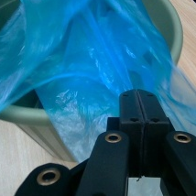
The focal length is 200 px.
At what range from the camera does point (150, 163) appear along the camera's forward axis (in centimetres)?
7.9

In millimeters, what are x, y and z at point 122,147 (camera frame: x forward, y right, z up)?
(67, 8, -17)

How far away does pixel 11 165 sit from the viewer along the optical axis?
309 mm

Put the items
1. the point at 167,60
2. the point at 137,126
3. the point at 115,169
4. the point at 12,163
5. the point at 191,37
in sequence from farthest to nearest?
the point at 191,37
the point at 12,163
the point at 167,60
the point at 137,126
the point at 115,169

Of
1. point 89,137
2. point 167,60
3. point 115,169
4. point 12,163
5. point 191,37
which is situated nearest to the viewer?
point 115,169

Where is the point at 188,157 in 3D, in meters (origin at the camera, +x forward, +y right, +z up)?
(0.059, 0.028, -0.018)

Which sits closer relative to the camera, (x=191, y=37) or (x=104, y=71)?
(x=104, y=71)

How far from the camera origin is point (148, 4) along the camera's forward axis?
8.78 inches

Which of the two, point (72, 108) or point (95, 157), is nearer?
point (95, 157)

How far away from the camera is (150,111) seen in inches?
3.34

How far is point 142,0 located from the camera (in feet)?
0.747

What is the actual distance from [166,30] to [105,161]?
0.176m

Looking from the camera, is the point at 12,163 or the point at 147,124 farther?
the point at 12,163

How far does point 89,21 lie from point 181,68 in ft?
1.006

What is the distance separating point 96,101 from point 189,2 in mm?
563

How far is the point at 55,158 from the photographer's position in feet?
1.021

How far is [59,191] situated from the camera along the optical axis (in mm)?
53

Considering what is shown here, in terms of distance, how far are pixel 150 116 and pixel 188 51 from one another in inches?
16.54

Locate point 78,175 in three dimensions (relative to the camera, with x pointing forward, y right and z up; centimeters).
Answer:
(6.6, -0.6, -2.5)

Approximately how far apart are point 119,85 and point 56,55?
61 mm

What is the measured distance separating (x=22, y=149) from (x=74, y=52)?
0.713 feet

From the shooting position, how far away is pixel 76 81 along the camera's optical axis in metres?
0.152

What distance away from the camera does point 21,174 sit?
30.2 centimetres
